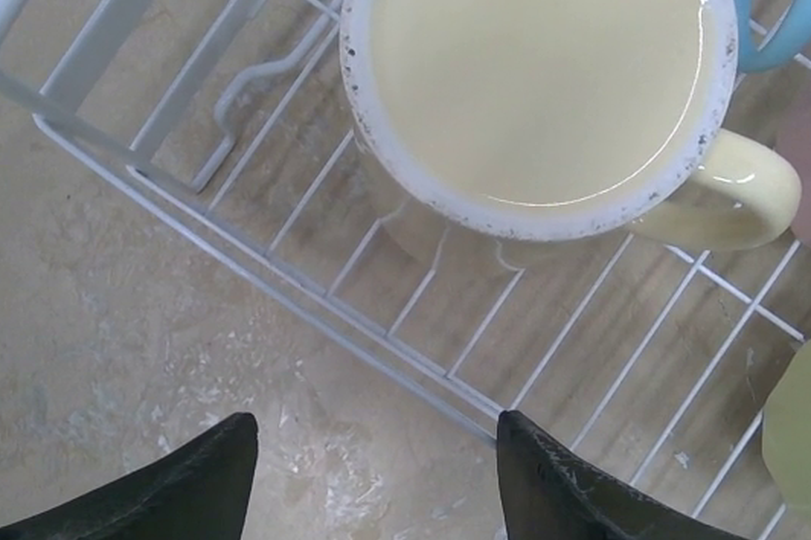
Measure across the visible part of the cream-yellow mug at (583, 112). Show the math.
True size ≈ 7.5 cm
Edges: (354, 112), (723, 112)
Apparent size = 723 - 354 = 369 px
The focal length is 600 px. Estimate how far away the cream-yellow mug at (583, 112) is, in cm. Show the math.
Distance from the camera = focal length × true size / apparent size = 600 × 7.5 / 369 = 12.2 cm
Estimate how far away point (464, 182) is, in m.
0.118
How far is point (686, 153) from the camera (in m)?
0.119
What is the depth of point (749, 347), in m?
0.263
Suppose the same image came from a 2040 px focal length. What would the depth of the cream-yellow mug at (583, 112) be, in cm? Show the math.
Distance from the camera = focal length × true size / apparent size = 2040 × 7.5 / 369 = 41.5 cm
